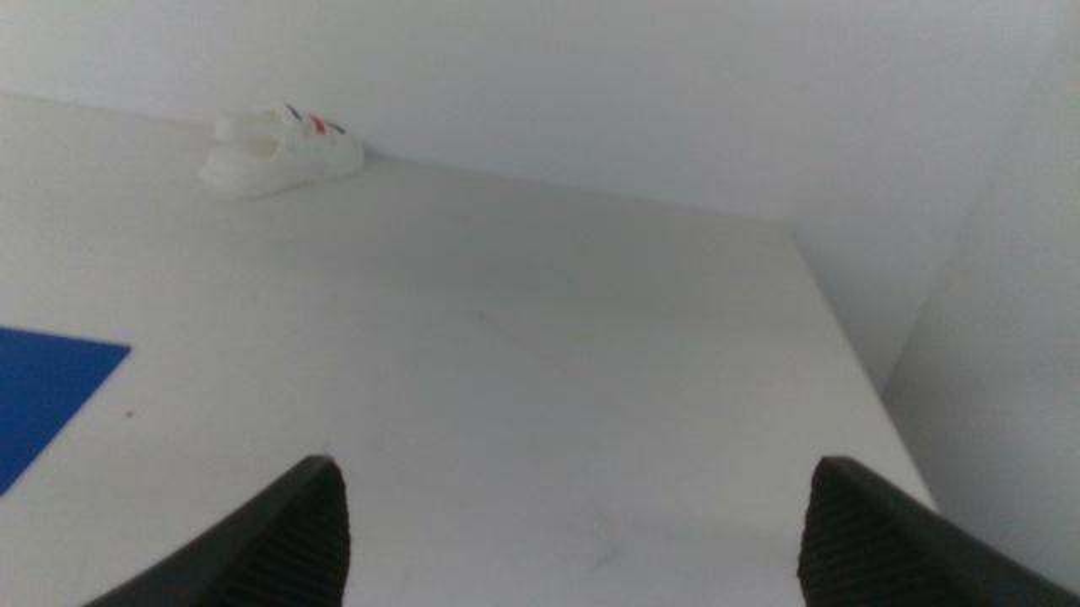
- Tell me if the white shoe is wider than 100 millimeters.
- no
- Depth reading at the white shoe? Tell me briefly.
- Its depth is about 534 millimeters.
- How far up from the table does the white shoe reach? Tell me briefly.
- Its top is 49 millimeters up.
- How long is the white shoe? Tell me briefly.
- It measures roughly 103 millimeters.
